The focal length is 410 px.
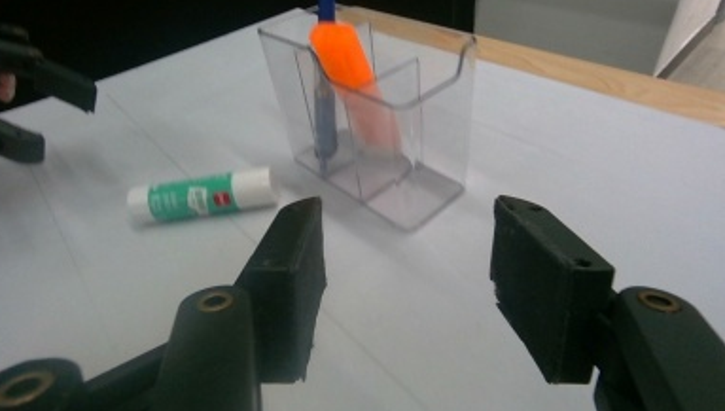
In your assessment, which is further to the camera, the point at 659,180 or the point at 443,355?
the point at 659,180

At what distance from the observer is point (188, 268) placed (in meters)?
0.252

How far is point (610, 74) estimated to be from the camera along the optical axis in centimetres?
40.8

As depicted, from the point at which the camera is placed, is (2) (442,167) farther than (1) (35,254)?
No

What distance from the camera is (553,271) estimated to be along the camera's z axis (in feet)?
0.243

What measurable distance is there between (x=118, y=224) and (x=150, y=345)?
0.113m

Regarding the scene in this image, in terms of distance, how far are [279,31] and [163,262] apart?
0.165 metres

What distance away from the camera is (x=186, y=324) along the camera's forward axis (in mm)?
62

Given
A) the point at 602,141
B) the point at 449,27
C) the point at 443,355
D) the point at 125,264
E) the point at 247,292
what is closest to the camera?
the point at 247,292

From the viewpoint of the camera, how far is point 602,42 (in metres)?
1.470

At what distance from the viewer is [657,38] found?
4.413ft

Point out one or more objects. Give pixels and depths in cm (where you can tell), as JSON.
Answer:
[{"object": "clear plastic holder", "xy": [417, 141]}, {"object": "blue pen", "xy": [324, 122], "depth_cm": 25.3}, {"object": "orange marker", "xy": [343, 55], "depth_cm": 22.6}]

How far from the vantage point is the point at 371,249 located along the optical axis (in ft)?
0.806

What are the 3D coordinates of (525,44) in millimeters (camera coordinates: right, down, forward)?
(679, -670, 1691)

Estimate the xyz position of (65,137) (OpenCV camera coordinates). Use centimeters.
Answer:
(-28.1, -6.5, 39.3)

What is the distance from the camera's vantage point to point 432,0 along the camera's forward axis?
1294mm

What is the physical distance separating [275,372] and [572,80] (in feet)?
1.422

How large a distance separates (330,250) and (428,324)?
0.076m
